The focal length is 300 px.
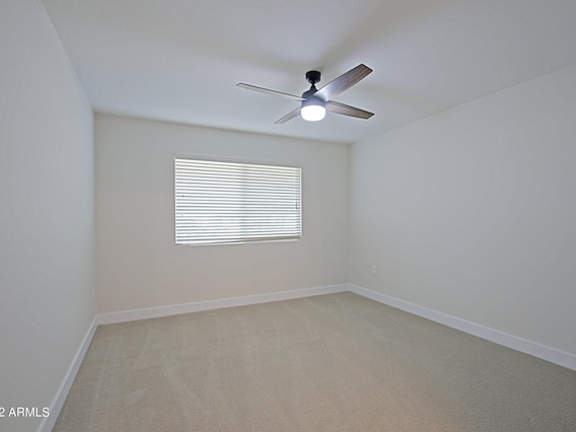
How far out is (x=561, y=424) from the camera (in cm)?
172

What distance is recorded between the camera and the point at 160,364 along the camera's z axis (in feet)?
8.50

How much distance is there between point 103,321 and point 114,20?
313 cm

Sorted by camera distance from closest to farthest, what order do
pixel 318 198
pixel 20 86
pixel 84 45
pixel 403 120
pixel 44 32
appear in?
pixel 20 86 < pixel 44 32 < pixel 84 45 < pixel 403 120 < pixel 318 198

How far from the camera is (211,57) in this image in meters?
2.29

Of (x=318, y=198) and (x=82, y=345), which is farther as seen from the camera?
(x=318, y=198)

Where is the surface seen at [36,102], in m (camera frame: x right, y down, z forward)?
(-1.36, -0.61, 1.70)

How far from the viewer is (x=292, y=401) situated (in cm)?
204

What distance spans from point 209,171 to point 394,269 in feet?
9.36

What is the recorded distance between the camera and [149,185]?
3.84 meters

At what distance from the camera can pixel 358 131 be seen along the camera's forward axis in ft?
13.8

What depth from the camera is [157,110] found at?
135 inches

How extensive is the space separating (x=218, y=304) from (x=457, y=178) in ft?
11.0

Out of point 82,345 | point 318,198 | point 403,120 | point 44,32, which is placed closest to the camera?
point 44,32

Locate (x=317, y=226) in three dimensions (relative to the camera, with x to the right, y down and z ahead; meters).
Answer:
(0.49, 0.17, 4.82)

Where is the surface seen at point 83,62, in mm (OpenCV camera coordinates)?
(-1563, -1180, 2405)

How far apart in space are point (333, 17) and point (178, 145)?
108 inches

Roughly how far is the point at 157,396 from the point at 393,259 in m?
3.15

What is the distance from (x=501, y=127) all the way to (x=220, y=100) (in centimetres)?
278

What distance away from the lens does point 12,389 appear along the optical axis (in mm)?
1351

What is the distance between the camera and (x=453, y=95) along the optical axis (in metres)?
2.97

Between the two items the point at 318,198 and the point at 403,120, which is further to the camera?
the point at 318,198

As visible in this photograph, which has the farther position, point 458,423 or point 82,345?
point 82,345
